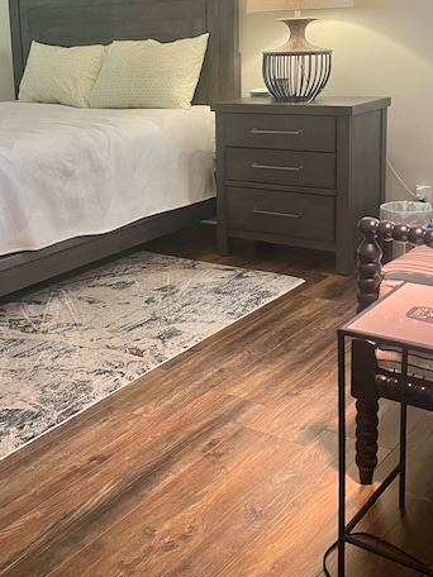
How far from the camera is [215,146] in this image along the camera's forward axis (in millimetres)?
3705

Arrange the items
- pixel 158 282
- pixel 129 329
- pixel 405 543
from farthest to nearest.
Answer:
pixel 158 282 → pixel 129 329 → pixel 405 543

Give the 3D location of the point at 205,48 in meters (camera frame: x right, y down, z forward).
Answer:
(-0.05, -1.28, 4.00)

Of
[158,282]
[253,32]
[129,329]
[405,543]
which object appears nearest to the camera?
[405,543]

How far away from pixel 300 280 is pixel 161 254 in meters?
0.75

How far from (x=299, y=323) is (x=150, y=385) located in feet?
2.38

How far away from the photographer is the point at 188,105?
12.9 feet

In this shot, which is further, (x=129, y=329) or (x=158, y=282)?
(x=158, y=282)

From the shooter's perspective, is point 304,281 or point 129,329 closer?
point 129,329

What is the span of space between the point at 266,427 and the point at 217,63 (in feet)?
8.01

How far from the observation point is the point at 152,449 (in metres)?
2.10

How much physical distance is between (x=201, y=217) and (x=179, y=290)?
0.78 m

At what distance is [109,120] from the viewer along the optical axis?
3447mm

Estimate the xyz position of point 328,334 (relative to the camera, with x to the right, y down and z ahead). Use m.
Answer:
(0.40, 0.16, 2.83)

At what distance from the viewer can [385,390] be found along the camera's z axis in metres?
1.80

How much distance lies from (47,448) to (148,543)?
49 centimetres

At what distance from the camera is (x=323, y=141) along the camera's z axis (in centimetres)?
332

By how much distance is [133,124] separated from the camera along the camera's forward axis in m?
3.43

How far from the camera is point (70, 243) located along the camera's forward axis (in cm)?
315

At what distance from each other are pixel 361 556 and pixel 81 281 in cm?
199

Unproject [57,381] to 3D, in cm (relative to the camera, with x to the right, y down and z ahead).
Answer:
(-51, 29, 247)

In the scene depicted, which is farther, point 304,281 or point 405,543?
point 304,281

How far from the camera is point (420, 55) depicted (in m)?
3.53
